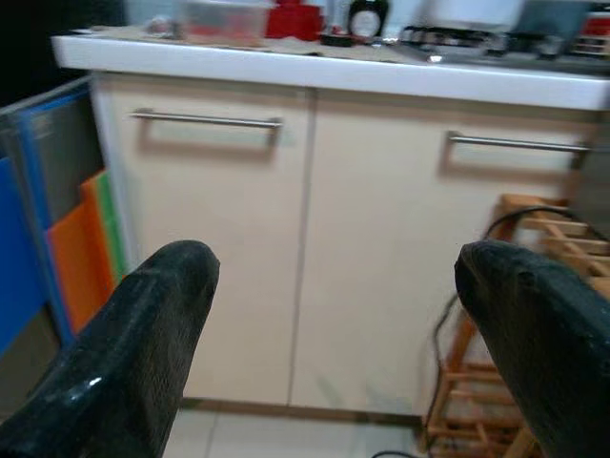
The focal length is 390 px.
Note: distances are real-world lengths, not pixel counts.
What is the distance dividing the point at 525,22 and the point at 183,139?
0.82 m

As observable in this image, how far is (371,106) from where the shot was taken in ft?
1.74

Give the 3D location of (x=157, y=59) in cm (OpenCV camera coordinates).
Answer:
(-19.6, -21.7, 50.5)

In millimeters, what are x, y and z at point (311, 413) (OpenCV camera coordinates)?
(16, 460, 911)

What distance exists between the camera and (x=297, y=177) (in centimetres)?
58.4

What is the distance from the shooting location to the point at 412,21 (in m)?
0.90

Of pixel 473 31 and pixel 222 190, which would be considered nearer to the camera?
pixel 222 190

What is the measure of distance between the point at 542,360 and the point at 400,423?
980 millimetres

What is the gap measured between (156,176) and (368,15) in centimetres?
61.8

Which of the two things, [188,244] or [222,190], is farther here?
[222,190]

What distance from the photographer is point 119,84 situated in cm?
52.8

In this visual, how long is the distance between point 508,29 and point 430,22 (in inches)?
7.08

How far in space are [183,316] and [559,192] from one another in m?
0.64

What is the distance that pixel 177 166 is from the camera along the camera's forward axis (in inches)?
22.88

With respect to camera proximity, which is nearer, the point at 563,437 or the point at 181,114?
the point at 563,437

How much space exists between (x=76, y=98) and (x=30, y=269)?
0.27m

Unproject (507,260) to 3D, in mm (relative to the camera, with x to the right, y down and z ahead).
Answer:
(44, 8, 82)

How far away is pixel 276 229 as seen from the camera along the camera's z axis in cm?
62.8

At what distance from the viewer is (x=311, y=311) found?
707mm

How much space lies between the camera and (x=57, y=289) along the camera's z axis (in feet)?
1.85

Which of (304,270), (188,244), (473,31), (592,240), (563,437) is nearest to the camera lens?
(563,437)

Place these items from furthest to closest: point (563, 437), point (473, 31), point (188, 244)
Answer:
point (473, 31)
point (188, 244)
point (563, 437)

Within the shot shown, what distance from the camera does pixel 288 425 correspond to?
0.89 meters
